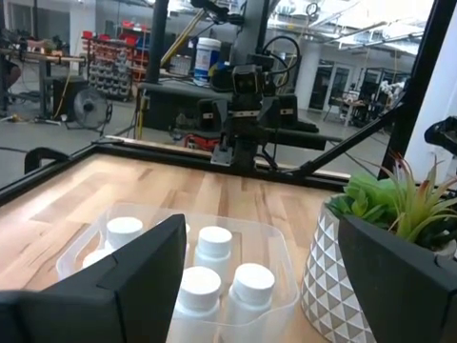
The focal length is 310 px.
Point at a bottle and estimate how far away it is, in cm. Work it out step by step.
Location: (212, 251)
Endpoints: (195, 250), (230, 256)
Size in the image = √((230 - 195)² + (256 - 250)²) = 36 px
True size ≈ 4.0 cm
Depth = focal length × true size / size in the image = 310 × 4.0 / 36 = 34.4 cm
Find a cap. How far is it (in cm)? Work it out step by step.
Location: (255, 279)
Endpoints: (248, 303), (258, 265)
Size in the image = √((258 - 248)² + (303 - 265)²) = 39 px
True size ≈ 3.7 cm
Depth = focal length × true size / size in the image = 310 × 3.7 / 39 = 29.4 cm
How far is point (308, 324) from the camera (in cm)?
34.5
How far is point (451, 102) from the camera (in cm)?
333.1
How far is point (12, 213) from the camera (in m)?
0.44
